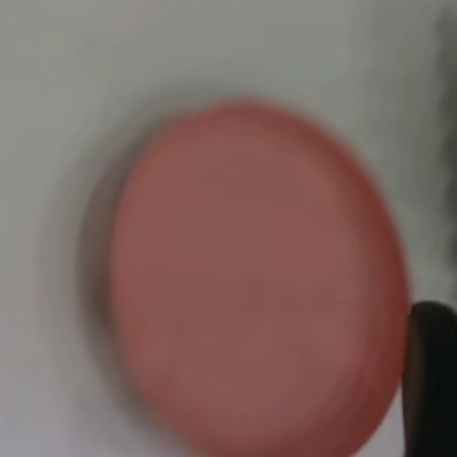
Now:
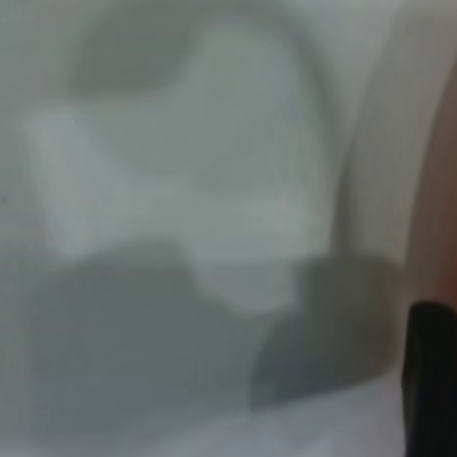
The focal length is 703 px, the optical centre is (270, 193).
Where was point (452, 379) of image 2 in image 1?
on the gripper
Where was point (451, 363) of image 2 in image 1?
on the gripper
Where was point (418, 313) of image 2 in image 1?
on the gripper
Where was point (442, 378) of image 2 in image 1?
on the gripper
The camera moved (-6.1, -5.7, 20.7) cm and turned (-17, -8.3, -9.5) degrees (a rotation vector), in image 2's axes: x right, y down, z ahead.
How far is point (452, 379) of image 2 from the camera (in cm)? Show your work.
Same point in image 1: it moves with the camera, so can't triangulate
Depth ~ 9.8 cm
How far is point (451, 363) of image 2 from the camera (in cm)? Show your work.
Same point in image 1: it moves with the camera, so can't triangulate
Depth ~ 10.3 cm
